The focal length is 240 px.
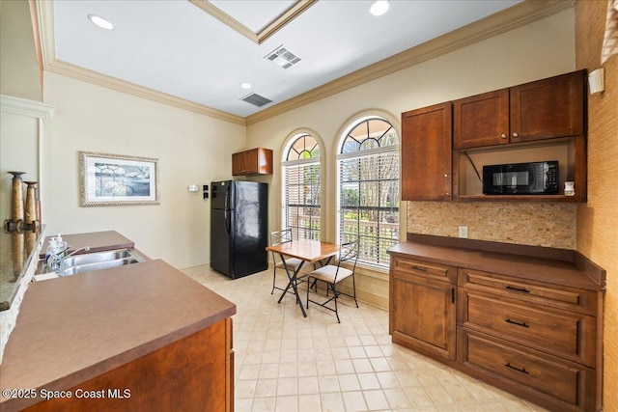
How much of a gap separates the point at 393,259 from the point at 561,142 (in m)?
1.64

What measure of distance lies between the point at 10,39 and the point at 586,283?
402 centimetres

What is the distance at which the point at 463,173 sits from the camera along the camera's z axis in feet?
7.76

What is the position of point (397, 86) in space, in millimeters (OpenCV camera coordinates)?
(1061, -1438, 2873)

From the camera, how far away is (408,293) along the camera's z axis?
85.9 inches

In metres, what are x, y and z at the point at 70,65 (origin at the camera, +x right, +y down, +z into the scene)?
(-3.01, -1.78, 3.01)

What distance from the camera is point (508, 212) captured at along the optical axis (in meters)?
2.18

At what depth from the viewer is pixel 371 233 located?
10.7ft

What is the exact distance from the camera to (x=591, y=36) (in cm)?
164

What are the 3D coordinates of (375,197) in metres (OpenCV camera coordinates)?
(0.89, -0.12, 3.21)

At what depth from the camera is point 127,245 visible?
7.86 ft

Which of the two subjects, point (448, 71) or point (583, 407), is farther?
point (448, 71)

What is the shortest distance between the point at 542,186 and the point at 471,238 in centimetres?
72

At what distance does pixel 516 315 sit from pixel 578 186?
1013 mm

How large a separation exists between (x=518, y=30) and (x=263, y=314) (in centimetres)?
384

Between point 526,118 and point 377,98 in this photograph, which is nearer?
point 526,118

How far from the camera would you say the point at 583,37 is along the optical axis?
177 centimetres

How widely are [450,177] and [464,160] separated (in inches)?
12.3

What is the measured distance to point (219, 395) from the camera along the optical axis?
1.00 m

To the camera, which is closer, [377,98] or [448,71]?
[448,71]

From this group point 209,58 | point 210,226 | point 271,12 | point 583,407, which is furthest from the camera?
point 210,226

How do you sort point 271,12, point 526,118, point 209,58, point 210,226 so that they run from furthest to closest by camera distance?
1. point 210,226
2. point 209,58
3. point 271,12
4. point 526,118

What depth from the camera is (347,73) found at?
10.7 feet
